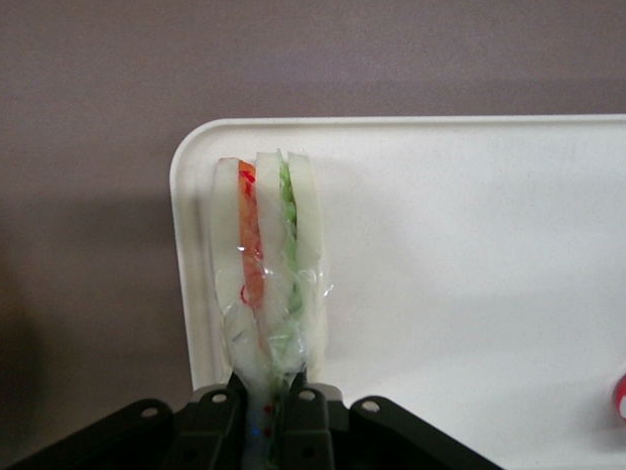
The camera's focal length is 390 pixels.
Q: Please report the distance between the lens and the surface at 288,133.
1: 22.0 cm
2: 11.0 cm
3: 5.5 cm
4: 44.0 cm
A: 1
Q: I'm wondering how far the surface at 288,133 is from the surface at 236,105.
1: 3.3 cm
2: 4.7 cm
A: 1
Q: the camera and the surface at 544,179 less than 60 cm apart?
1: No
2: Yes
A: 2
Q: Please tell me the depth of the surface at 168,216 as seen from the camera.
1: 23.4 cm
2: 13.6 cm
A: 1
